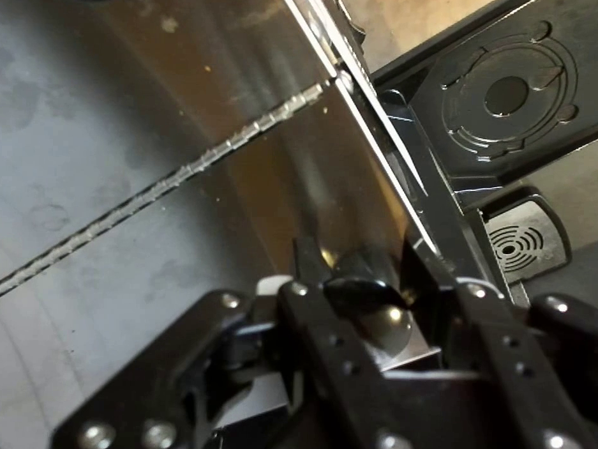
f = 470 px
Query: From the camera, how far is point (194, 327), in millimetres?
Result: 109 mm
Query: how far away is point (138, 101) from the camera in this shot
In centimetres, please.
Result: 16.0 cm
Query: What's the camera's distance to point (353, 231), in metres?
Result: 0.179 m
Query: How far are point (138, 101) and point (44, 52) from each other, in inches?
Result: 1.3 in
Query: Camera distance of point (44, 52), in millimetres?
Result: 151 mm
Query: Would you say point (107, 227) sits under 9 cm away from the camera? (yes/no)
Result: No
